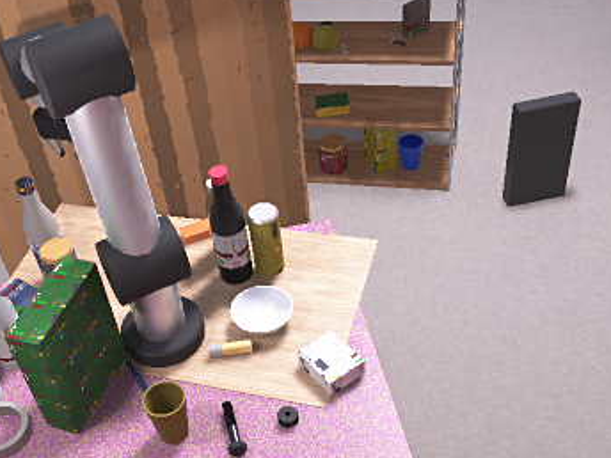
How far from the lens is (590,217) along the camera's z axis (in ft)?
8.27

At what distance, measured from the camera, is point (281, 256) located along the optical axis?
150.2cm

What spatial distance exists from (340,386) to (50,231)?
1.859ft

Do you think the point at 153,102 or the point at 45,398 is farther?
the point at 153,102

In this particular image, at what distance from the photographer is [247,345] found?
4.523ft

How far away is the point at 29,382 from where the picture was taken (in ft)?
4.03

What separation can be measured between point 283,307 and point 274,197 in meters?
0.60

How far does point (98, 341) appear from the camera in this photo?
1.30 meters

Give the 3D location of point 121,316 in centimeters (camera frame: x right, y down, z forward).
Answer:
(-32.2, 15.4, 147.3)

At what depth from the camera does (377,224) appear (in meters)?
2.57

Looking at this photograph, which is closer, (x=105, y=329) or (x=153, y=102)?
(x=105, y=329)

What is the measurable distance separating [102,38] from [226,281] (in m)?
0.55

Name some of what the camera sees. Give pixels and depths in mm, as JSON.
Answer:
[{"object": "bowl", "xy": [261, 309], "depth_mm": 1456}, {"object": "cup", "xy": [162, 403], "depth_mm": 1272}]

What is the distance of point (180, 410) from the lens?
1.22 m

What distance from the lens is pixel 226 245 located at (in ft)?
4.75

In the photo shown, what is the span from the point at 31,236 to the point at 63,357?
320mm

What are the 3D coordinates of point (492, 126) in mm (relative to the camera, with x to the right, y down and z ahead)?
(599, -326, 2875)
